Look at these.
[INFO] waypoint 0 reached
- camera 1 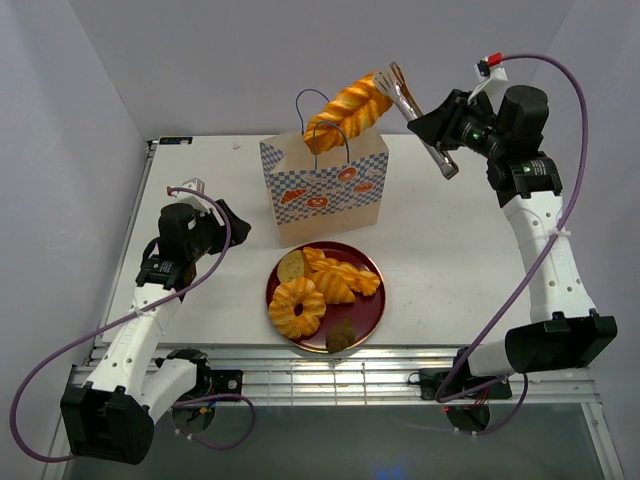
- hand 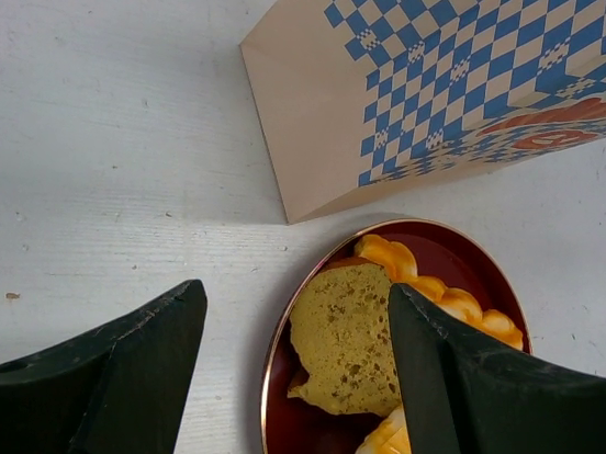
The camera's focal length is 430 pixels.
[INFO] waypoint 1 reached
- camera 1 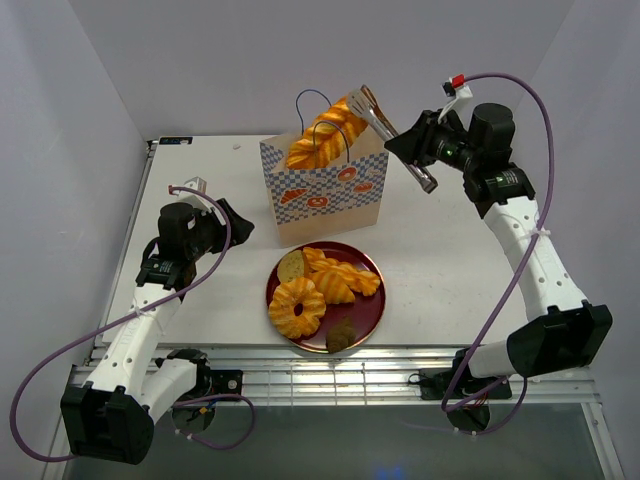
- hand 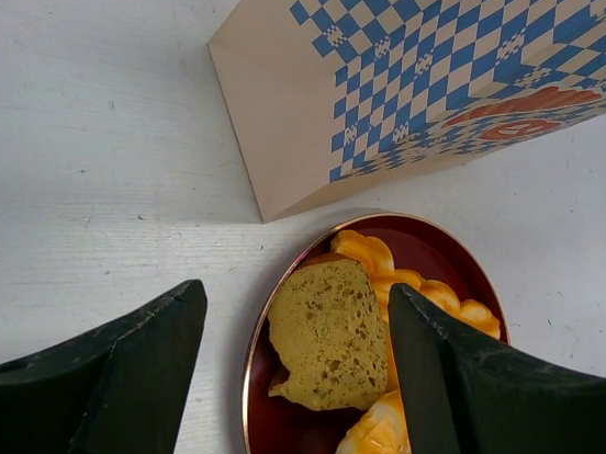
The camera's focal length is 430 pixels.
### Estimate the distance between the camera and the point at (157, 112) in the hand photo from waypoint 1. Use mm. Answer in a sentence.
The point at (157, 112) in the hand photo from waypoint 1 appears at a camera distance of 315mm.

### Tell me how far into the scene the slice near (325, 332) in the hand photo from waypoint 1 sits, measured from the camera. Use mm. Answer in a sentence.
The slice near (325, 332) in the hand photo from waypoint 1 lies at roughly 313mm from the camera.

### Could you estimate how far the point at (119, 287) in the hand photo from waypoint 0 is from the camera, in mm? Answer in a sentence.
The distance between the lens and the point at (119, 287) in the hand photo from waypoint 0 is 284mm.

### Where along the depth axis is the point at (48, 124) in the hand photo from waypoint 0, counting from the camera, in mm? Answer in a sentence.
The point at (48, 124) in the hand photo from waypoint 0 appears at a camera distance of 276mm.

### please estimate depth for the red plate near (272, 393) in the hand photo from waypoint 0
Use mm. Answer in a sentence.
The depth at the red plate near (272, 393) in the hand photo from waypoint 0 is 312mm.

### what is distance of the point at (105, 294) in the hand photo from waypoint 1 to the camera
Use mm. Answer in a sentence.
From where the picture was taken, the point at (105, 294) in the hand photo from waypoint 1 is about 282mm away.

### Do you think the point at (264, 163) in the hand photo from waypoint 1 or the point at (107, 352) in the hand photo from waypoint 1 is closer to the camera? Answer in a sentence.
From the camera's viewpoint, the closer of the point at (264, 163) in the hand photo from waypoint 1 and the point at (107, 352) in the hand photo from waypoint 1 is the point at (107, 352) in the hand photo from waypoint 1.

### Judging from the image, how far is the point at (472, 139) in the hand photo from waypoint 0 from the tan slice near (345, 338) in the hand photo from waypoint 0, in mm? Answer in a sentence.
The actual distance between the point at (472, 139) in the hand photo from waypoint 0 and the tan slice near (345, 338) in the hand photo from waypoint 0 is close to 168mm.

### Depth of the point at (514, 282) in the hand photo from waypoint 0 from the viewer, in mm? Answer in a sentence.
The distance from the camera to the point at (514, 282) in the hand photo from waypoint 0 comes out to 476mm.

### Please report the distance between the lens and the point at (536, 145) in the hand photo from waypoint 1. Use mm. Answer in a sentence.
The z-distance from the camera to the point at (536, 145) in the hand photo from waypoint 1 is 567mm.

